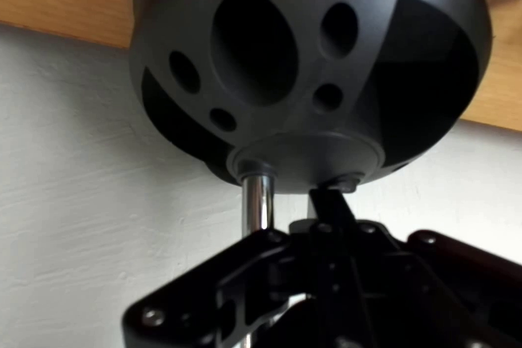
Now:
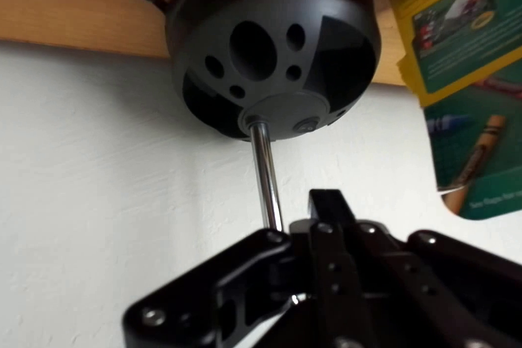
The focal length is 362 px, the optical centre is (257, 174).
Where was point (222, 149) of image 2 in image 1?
[214, 189]
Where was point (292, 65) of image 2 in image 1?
[325, 83]
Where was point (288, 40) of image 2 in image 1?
[323, 36]
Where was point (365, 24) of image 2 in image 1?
[474, 18]
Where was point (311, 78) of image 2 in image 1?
[359, 110]
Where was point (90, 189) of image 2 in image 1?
[2, 235]
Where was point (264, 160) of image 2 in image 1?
hidden
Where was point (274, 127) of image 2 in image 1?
[286, 183]
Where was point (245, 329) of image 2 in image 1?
on the gripper
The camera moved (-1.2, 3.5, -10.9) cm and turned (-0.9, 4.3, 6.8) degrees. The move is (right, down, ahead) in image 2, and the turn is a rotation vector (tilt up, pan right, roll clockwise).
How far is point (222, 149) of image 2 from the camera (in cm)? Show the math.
Same point in image 1: (214, 189)
Lens distortion: small
With the camera's turn undone = (214, 189) rotated by (0.9, -4.3, -6.8) degrees = (188, 190)
Disparity in y = 190 - 149 = 41 px
Pixels from centre = 190 - 174 = 16 px
Depth = (focal length * move down - pixels from centre * move ahead) / disparity = (362 * 3.5 - 16 * (-10.9)) / 41 = (1267 - (-174.4)) / 41 = 1441.4 / 41 = 35.2 cm
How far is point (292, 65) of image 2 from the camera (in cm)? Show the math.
Same point in image 1: (325, 83)
Lens distortion: small
With the camera's turn undone = (325, 83) rotated by (0.9, -4.3, -6.8) degrees = (286, 72)
Disparity in y = 72 - 65 = 7 px, too small to triangulate
Depth by eye: about 23.6 cm
